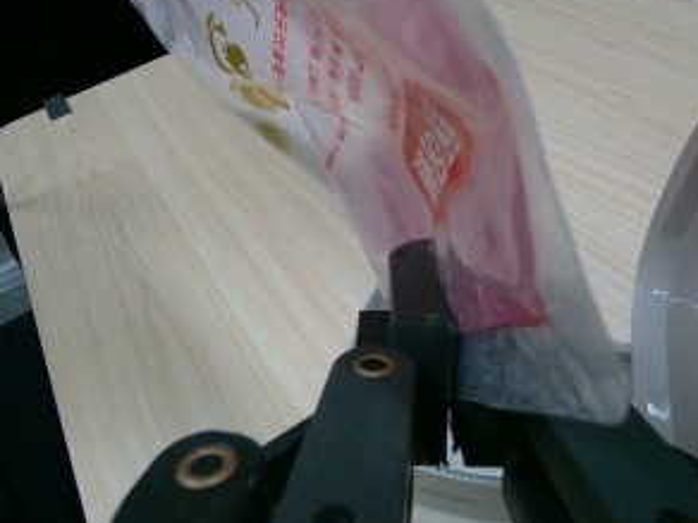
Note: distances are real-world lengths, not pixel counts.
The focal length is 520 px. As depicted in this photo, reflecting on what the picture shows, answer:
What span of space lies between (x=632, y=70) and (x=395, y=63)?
39.7 cm

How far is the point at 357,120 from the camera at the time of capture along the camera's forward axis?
0.369 feet

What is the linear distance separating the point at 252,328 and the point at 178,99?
0.295 meters

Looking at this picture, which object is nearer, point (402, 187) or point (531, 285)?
point (531, 285)

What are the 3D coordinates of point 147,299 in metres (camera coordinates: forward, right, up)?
(0.342, -0.127, -0.024)

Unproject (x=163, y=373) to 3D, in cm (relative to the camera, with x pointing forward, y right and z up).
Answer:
(30.2, -10.3, -6.3)

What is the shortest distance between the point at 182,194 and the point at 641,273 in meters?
0.339

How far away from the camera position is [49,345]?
1.099 ft

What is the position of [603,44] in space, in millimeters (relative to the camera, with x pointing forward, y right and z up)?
(426, 220, 188)

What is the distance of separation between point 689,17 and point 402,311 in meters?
0.505

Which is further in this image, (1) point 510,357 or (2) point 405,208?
(2) point 405,208

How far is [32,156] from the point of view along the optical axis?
0.487 m

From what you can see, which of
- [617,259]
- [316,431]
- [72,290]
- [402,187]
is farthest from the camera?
[72,290]

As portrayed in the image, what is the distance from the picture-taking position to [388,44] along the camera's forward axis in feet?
0.283

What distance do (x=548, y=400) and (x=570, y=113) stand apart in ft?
1.193

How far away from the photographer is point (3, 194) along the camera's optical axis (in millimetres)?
457

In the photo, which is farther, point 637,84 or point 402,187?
point 637,84

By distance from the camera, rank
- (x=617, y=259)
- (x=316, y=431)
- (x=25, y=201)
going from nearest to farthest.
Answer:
(x=316, y=431) < (x=617, y=259) < (x=25, y=201)

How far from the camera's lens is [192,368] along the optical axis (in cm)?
30.0

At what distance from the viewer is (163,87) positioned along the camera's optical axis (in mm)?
527

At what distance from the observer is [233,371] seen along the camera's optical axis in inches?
11.56

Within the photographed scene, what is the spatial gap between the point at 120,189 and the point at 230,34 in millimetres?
328

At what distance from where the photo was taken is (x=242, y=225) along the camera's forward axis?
1.211ft
